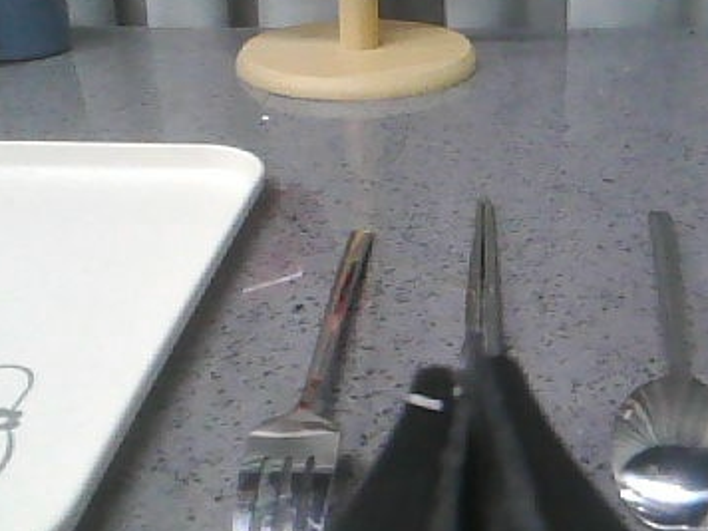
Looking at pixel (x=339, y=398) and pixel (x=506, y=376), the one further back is pixel (x=339, y=398).
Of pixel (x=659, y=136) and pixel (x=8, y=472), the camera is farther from pixel (x=659, y=136).
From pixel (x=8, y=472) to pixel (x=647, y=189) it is 0.274 meters.
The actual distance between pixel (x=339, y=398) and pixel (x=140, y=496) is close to 0.062 meters.
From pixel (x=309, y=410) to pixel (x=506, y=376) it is 0.185 meters.
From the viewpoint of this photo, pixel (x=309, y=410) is 0.289 meters away.
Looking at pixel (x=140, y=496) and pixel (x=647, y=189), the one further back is pixel (x=647, y=189).
